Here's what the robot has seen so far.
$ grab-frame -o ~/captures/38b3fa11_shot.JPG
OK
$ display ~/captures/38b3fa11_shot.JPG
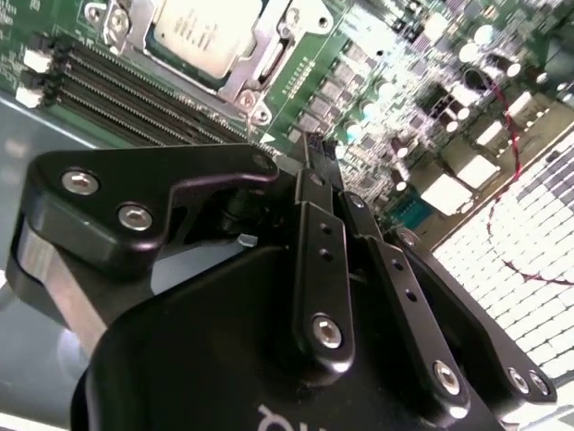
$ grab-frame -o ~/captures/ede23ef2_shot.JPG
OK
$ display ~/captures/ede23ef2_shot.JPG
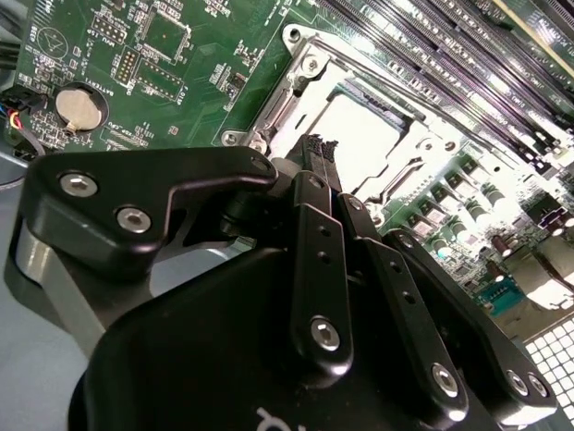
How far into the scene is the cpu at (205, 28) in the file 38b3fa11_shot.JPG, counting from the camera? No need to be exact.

approximately 17 cm

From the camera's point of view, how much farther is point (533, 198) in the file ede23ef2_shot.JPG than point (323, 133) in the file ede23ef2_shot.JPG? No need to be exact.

approximately 3 cm

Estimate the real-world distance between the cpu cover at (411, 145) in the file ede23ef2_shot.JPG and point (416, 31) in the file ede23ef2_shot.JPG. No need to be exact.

approximately 5 cm

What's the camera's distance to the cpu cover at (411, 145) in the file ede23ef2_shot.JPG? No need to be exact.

approximately 18 cm

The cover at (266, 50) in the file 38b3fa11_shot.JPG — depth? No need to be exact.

approximately 18 cm

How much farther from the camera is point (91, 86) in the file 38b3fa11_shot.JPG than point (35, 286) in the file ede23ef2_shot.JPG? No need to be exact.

11 cm

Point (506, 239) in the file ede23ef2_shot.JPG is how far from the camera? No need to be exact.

approximately 22 cm

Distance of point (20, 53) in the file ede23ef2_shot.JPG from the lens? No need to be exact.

approximately 16 cm

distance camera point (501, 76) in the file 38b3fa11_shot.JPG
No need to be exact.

approximately 18 cm

